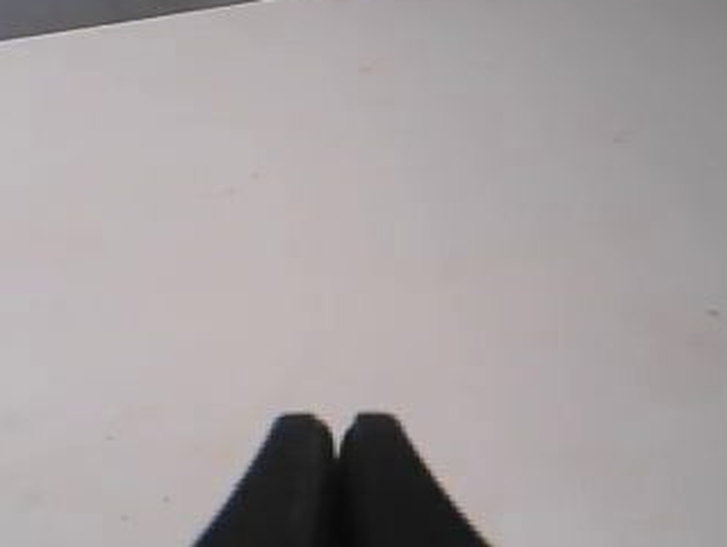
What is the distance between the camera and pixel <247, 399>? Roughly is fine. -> Roughly 392 millimeters
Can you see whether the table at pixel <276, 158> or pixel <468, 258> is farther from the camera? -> The table at pixel <276, 158>
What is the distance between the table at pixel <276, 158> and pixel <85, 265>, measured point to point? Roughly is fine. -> Roughly 106 millimeters
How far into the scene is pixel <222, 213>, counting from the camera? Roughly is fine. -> Roughly 491 millimeters
